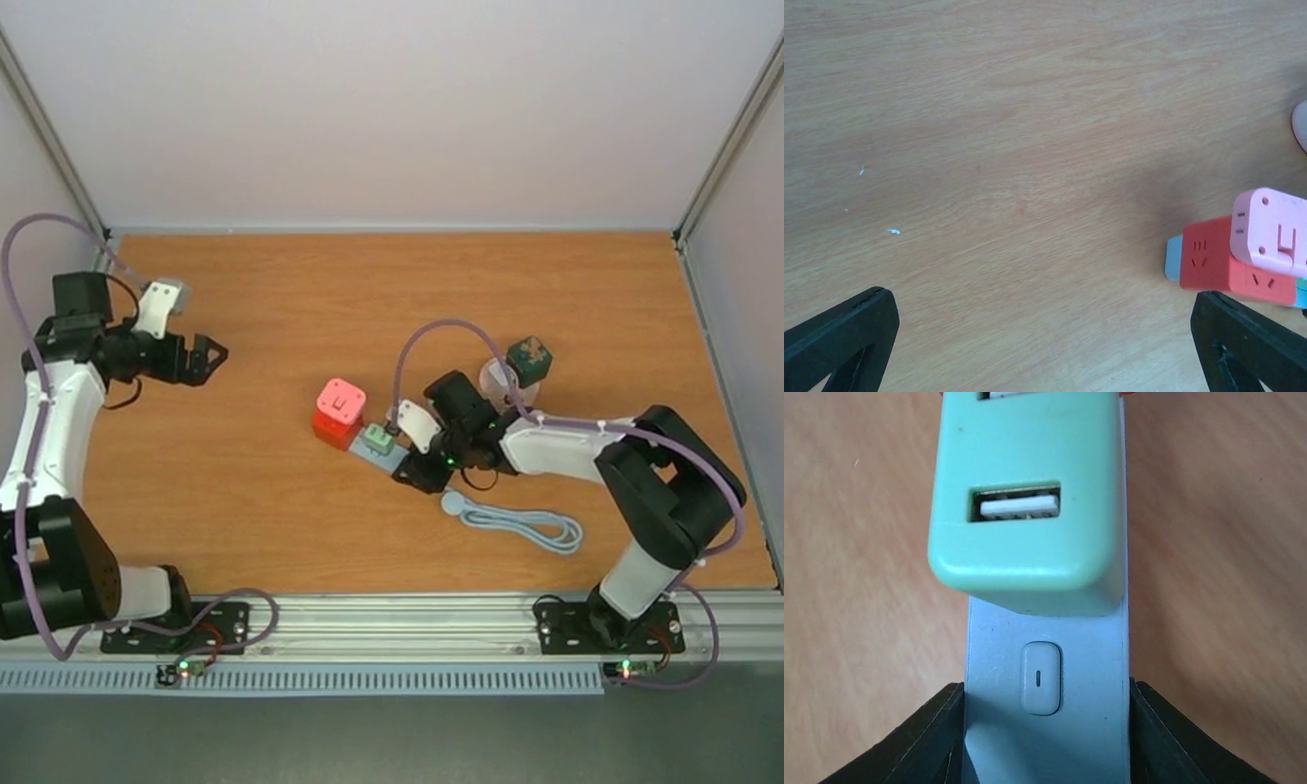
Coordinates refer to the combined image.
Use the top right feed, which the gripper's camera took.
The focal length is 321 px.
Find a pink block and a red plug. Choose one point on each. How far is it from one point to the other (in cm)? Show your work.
Pink block: at (1269, 233), depth ≈ 22.3 cm
Red plug: at (1221, 264), depth ≈ 23.7 cm
Offset in the image plane ≈ 3.6 cm
Depth offset = 23.7 - 22.3 = 1.4 cm
Distance = sqrt(offset in the image plane^2 + depth offset^2) = sqrt(3.6^2 + 1.4^2) = 3.9 cm
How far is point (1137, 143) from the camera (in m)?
0.351
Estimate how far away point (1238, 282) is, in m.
0.228
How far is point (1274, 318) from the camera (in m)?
0.323
